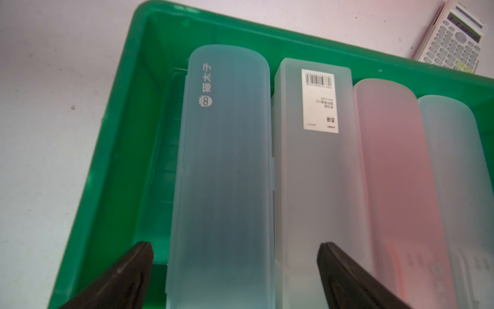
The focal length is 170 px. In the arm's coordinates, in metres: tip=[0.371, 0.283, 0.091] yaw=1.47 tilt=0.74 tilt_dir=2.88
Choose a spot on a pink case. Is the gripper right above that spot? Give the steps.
Pink case: pixel (409, 241)
Spot straight below the gripper: (236, 241)
Gap right in the image ≈ 0.150 m
Gap up in the image ≈ -0.004 m
Image right, in the arm's axes = (cos(yaw), sin(yaw)) = (cos(1.47), sin(1.47)) = (0.101, 0.995)
Image up, in the arm's axes = (-sin(yaw), cos(yaw)) = (-0.995, 0.101)
Move = gap right · image right + gap up · image up = 0.150 · (0.101, 0.995) + (-0.004) · (-0.995, 0.101) = (0.019, 0.149) m
New position = tip + move = (0.371, 0.283) + (0.019, 0.149) = (0.390, 0.432) m
Length of the move = √(0.019² + 0.149²) = 0.150 m
Lined up (within 0.02 m)? 0.150 ≥ 0.02, so no
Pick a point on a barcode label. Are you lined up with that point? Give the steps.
Barcode label: pixel (318, 79)
Spot straight below the gripper: (236, 241)
Gap right in the image ≈ 0.073 m
Gap up in the image ≈ 0.129 m
Image right, in the arm's axes = (cos(yaw), sin(yaw)) = (cos(1.47), sin(1.47)) = (0.101, 0.995)
Image up, in the arm's axes = (-sin(yaw), cos(yaw)) = (-0.995, 0.101)
Move = gap right · image right + gap up · image up = 0.073 · (0.101, 0.995) + 0.129 · (-0.995, 0.101) = (-0.121, 0.086) m
New position = tip + move = (0.371, 0.283) + (-0.121, 0.086) = (0.250, 0.369) m
Length of the move = √((-0.121)² + 0.086²) = 0.148 m
Lined up (within 0.02 m)? 0.148 ≥ 0.02, so no
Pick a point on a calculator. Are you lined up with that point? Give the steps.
Calculator: pixel (446, 33)
Spot straight below the gripper: (236, 241)
Gap right in the image ≈ 0.324 m
Gap up in the image ≈ 0.262 m
Image right, in the arm's axes = (cos(yaw), sin(yaw)) = (cos(1.47), sin(1.47)) = (0.101, 0.995)
Image up, in the arm's axes = (-sin(yaw), cos(yaw)) = (-0.995, 0.101)
Move = gap right · image right + gap up · image up = 0.324 · (0.101, 0.995) + 0.262 · (-0.995, 0.101) = (-0.228, 0.349) m
New position = tip + move = (0.371, 0.283) + (-0.228, 0.349) = (0.143, 0.632) m
Length of the move = √((-0.228)² + 0.349²) = 0.417 m
Lined up (within 0.02 m)? 0.417 ≥ 0.02, so no
